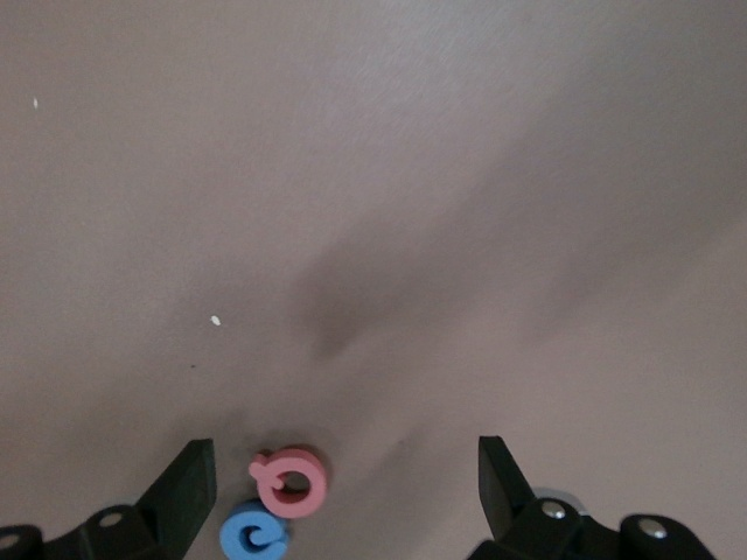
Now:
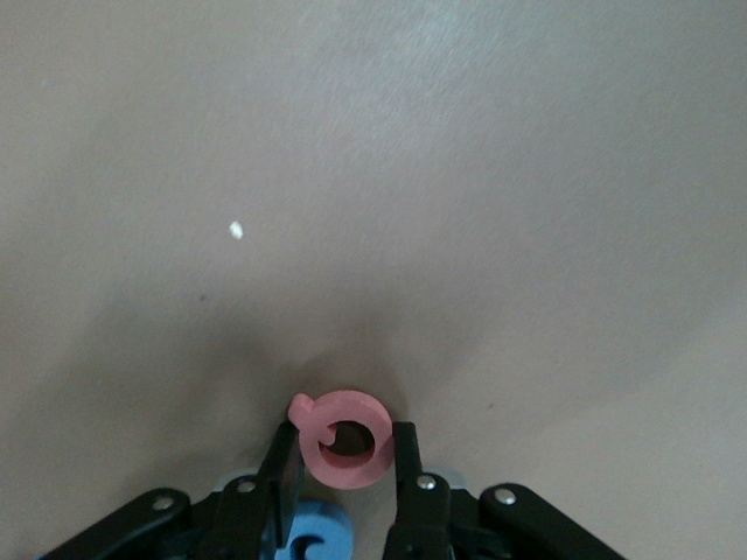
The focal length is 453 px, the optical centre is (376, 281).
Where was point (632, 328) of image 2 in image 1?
[503, 388]
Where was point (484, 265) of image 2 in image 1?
[392, 344]
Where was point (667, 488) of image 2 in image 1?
hidden
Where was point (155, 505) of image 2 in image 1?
on the gripper
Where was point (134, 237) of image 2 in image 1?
[145, 325]
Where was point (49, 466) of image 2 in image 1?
[86, 481]
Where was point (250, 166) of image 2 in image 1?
[224, 277]
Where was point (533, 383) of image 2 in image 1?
[431, 426]
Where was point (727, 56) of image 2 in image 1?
[564, 198]
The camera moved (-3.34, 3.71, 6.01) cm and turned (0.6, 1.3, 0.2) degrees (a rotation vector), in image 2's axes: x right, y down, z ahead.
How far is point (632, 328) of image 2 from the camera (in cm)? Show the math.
Match in image 1: (503, 388)
Lens distortion: small
With the camera's turn undone = (503, 388) rotated by (-0.6, -1.3, -0.2) degrees = (493, 392)
Disparity in x = 493 − 632 = -139 px
Pixels from centre = 493 − 376 = 117 px
Depth = (focal length × move right − pixels from centre × move ahead) / disparity = (453 × (-3.34) − 117 × 6.01) / (-139) = (-1513.02 − 703.17) / (-139) = -2216.19 / (-139) = 15.9 cm
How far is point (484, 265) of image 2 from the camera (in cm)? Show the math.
Match in image 1: (392, 344)
Lens distortion: small
With the camera's turn undone = (392, 344) rotated by (-0.6, -1.3, -0.2) degrees = (382, 349)
Disparity in x = 382 − 484 = -102 px
Pixels from centre = 382 − 376 = 6 px
Depth = (focal length × move right − pixels from centre × move ahead) / disparity = (453 × (-3.34) − 6 × 6.01) / (-102) = (-1513.02 − 36.06) / (-102) = -1549.08 / (-102) = 15.2 cm
